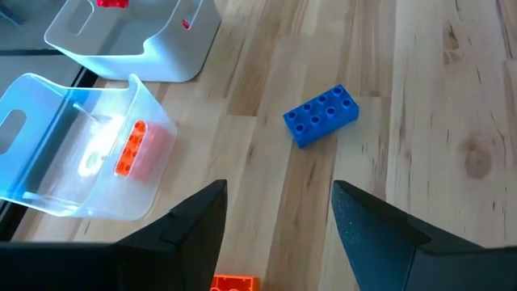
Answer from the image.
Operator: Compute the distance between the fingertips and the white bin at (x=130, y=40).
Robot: About 40.2 cm.
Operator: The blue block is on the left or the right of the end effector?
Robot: Confirmed: right.
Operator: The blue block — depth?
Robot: Estimated at 24.1 cm.
